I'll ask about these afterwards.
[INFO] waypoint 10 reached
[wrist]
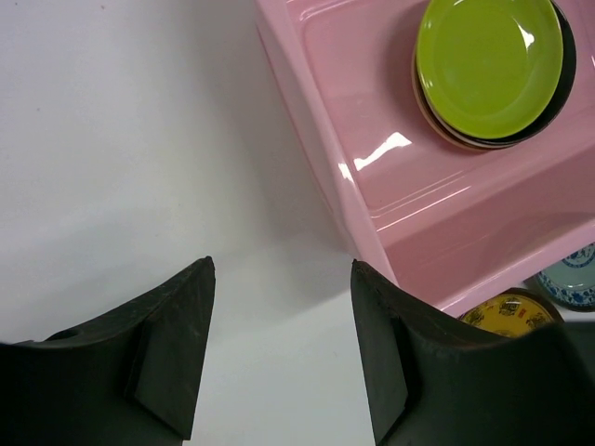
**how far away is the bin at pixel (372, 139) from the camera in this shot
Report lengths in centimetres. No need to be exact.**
36 cm

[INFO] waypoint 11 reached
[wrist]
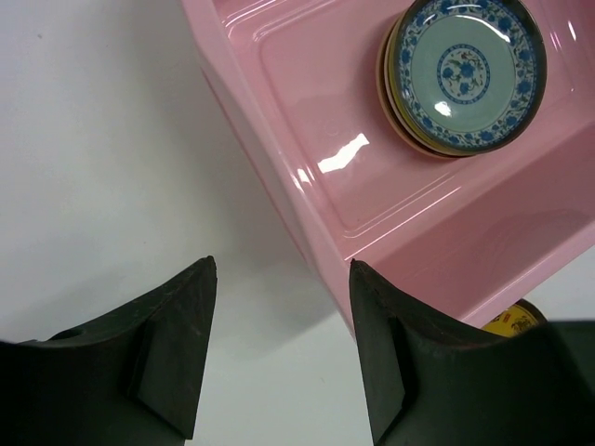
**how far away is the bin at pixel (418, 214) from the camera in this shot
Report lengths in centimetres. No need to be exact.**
36 cm

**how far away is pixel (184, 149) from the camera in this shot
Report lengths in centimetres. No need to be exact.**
31 cm

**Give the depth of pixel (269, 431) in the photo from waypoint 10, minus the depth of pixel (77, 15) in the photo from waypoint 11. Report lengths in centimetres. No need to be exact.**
7 cm

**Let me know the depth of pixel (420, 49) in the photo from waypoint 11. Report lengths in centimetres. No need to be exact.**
32 cm

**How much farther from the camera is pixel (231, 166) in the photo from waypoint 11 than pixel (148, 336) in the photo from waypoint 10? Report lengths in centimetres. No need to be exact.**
24 cm

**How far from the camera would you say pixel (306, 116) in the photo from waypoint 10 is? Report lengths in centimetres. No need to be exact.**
21 cm

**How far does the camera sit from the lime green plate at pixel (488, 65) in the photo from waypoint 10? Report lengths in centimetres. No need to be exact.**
34 cm

